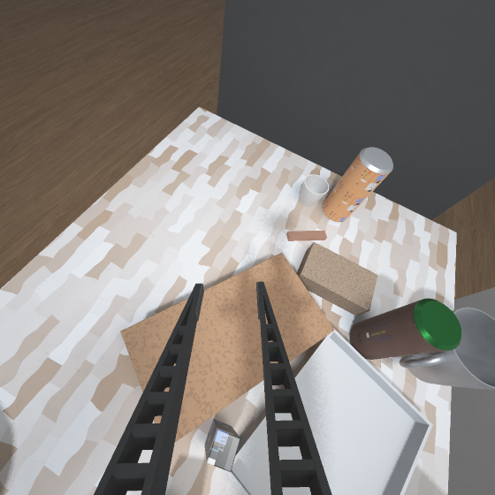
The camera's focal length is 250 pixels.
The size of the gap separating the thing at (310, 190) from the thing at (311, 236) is 55 mm.
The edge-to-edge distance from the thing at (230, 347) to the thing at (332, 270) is 18 mm.
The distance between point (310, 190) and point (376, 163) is 138 mm.
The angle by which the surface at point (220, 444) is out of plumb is 90 deg.
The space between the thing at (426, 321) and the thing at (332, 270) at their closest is 9 mm.
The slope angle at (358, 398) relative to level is 0 deg.
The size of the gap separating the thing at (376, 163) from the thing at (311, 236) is 34 mm.
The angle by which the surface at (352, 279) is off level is 0 deg.
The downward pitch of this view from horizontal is 60 deg.
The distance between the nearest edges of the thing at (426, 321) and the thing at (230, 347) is 51 mm.
